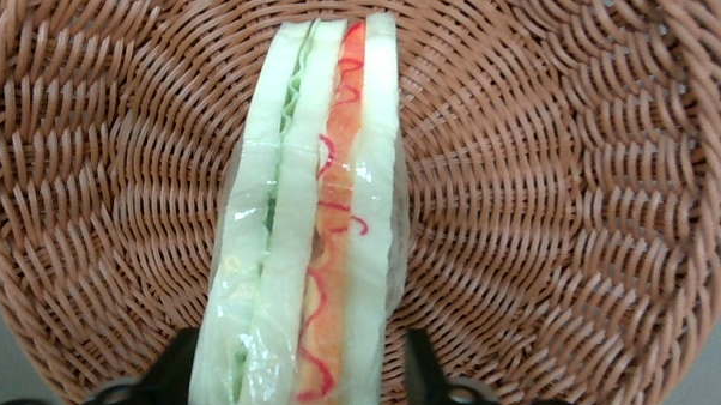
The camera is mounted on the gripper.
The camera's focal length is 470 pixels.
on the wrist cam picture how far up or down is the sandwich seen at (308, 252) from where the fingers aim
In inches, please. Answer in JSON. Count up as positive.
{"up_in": 1.7}
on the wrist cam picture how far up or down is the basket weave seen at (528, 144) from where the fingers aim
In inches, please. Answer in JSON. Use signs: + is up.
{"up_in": 2.7}
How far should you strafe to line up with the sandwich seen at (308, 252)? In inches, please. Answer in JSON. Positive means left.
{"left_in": -0.1}
